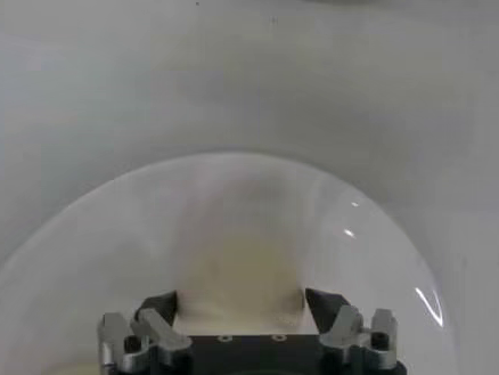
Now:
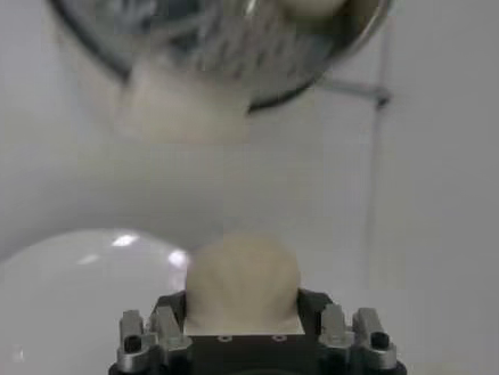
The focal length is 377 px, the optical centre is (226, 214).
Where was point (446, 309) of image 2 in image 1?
out of view
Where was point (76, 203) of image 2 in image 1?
[161, 113]
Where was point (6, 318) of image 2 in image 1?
[62, 327]
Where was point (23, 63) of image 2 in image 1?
out of view
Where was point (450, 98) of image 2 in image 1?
out of view
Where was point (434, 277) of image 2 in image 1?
out of view
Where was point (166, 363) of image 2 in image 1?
on the gripper
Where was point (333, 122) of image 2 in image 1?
out of view
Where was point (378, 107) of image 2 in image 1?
out of view
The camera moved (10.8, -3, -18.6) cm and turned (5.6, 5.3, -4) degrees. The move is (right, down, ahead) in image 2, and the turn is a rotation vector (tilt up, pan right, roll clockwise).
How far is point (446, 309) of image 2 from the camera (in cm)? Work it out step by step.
Same point in image 1: out of view, so can't triangulate
Estimated depth ≈ 57.4 cm
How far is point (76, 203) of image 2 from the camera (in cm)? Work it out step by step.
Same point in image 1: (161, 113)
Lens distortion: small
With the camera's turn undone = (161, 113) rotated by (-5.6, -5.3, 4) degrees = (132, 145)
Disparity in y = 145 - 203 = -58 px
Pixels from centre = 145 - 214 = -69 px
Depth = (focal length · move down - pixels from centre · move ahead) / disparity = (377 · (-3) - (-69) · (-18.6)) / (-58) = (-1131 - 1283.4) / (-58) = -2414.4 / (-58) = 41.6 cm
